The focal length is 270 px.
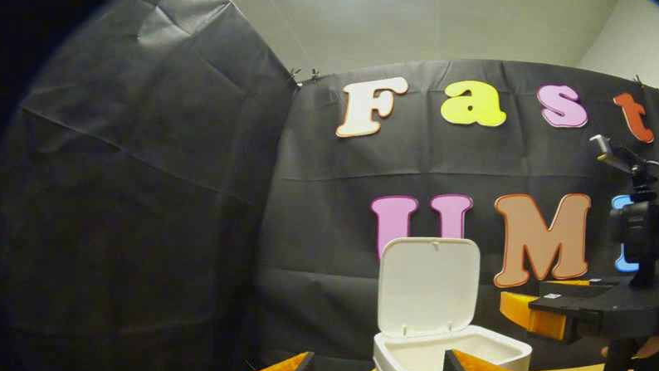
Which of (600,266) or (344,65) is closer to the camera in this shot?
(600,266)

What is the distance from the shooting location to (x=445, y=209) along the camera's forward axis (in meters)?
0.72

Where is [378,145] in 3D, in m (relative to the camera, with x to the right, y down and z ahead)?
(0.163, -0.160, 0.896)

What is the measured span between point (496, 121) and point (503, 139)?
0.266 ft

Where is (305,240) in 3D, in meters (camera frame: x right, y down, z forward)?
(-0.085, 0.211, 0.887)

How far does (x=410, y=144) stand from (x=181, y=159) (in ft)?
2.26

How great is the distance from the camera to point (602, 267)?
0.42 m

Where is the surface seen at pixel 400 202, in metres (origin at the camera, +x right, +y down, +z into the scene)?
(0.220, 0.057, 0.795)

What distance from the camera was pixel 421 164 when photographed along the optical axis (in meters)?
0.81

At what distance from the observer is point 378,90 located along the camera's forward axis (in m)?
0.99

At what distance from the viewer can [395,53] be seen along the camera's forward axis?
1926mm

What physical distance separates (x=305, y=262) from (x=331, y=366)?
0.45 m

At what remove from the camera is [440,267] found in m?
0.40

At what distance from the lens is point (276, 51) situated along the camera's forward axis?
6.793 feet

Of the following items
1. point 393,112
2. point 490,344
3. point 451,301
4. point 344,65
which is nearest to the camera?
point 490,344

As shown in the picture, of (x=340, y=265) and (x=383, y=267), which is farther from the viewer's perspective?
(x=340, y=265)

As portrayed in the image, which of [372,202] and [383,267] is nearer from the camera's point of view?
[383,267]

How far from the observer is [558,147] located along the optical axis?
1.960 ft

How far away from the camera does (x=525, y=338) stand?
0.49 metres

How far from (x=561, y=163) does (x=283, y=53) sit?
90.14 inches

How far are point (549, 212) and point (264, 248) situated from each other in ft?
3.13

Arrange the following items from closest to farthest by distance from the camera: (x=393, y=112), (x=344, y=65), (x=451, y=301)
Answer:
1. (x=451, y=301)
2. (x=393, y=112)
3. (x=344, y=65)

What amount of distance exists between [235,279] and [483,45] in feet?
7.55
